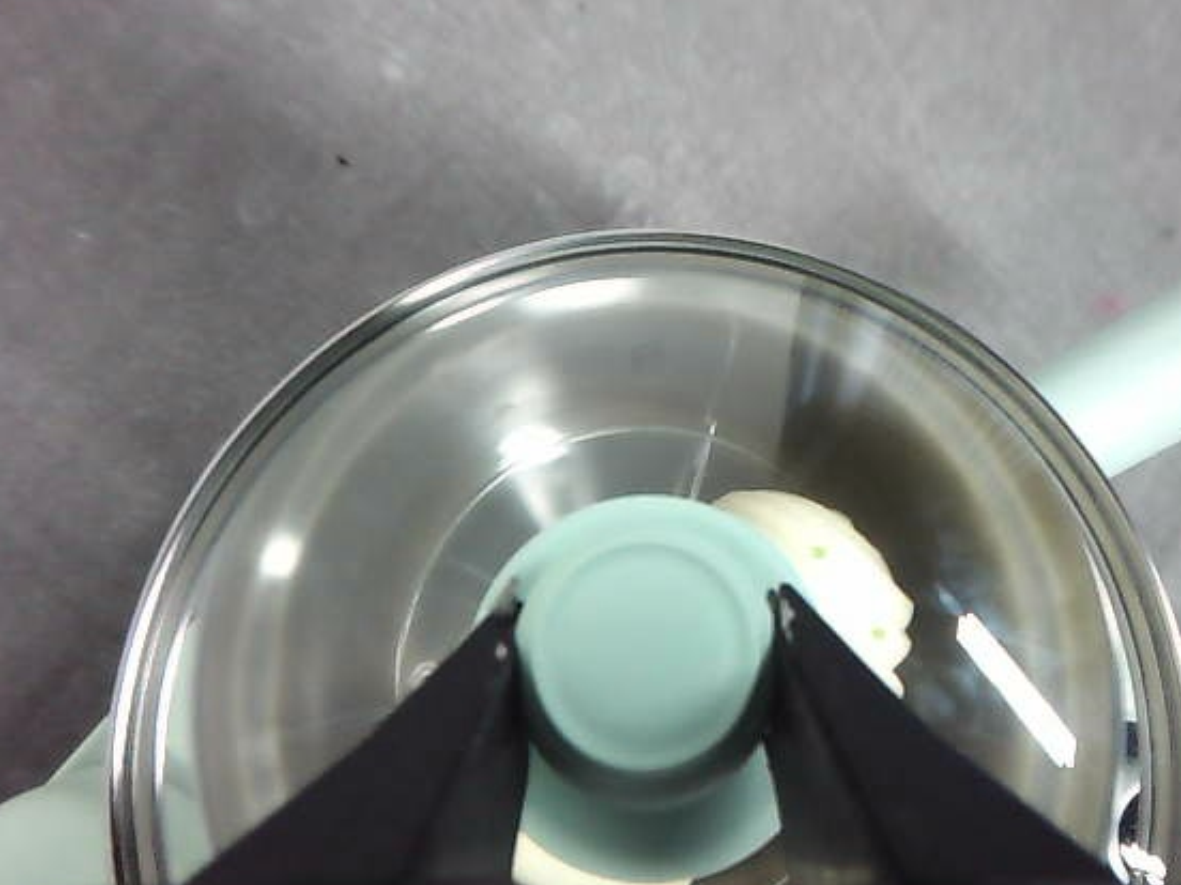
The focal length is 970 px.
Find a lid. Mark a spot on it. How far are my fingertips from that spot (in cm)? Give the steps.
Where the fingertips would meet: at (654, 625), depth ≈ 12.3 cm
Lid: at (568, 375), depth ≈ 18.6 cm
Ahead = object depth - fingertip depth = 18.6 - 12.3 = 6.3 cm
Right of the fingertips ≈ -1.6 cm
Down from the fingertips ≈ -3.3 cm
Distance = √(ahead² + right² + down²) = √(6.3² + (-1.6)² + (-3.3)²) = 7.3 cm
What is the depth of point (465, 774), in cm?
8.7
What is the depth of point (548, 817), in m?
0.111
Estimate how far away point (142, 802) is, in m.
0.147
